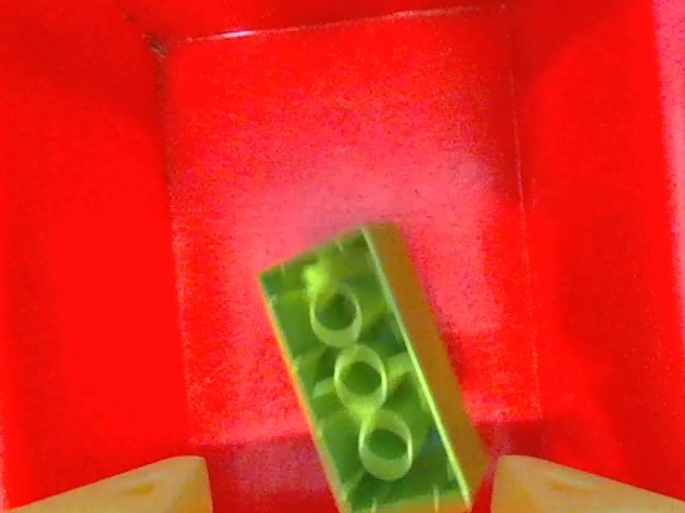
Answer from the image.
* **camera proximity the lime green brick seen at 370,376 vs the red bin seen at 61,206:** the red bin
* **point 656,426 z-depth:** 9.3 cm
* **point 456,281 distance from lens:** 15.9 cm
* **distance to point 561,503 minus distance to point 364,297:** -6.4 cm
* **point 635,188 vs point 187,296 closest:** point 635,188
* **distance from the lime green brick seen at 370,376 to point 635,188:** 7.0 cm
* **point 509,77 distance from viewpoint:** 15.7 cm
